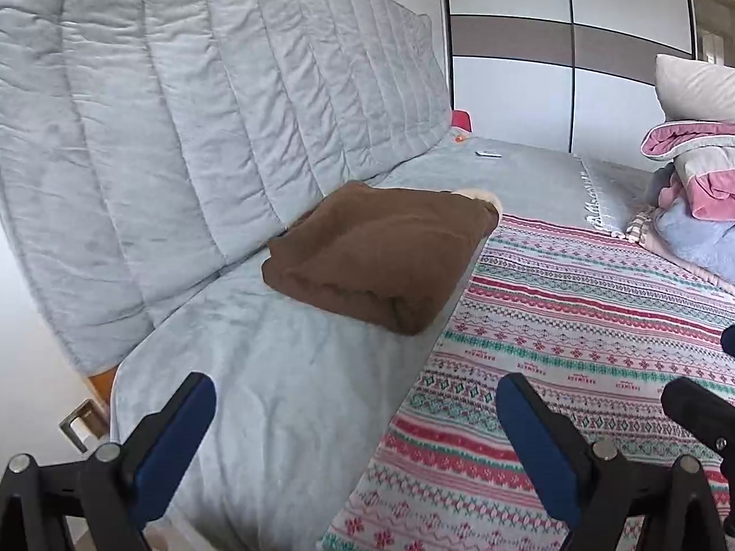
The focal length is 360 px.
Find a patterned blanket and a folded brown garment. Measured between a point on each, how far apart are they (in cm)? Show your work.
Patterned blanket: at (571, 332), depth ~ 44.2 cm
Folded brown garment: at (380, 251), depth ~ 49.9 cm
Difference across the image ~ 30.2 cm
Depth difference = 49.9 - 44.2 = 5.7 cm
Total distance = sqrt(difference across the image**2 + depth difference**2) = sqrt(30.2**2 + 5.7**2) = 30.7 cm
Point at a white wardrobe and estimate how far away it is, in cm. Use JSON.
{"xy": [565, 20], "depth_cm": 153.1}
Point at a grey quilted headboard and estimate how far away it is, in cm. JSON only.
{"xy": [183, 107], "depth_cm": 43.2}
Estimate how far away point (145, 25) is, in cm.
34.6
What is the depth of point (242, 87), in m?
0.524
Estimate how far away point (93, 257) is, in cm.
33.9
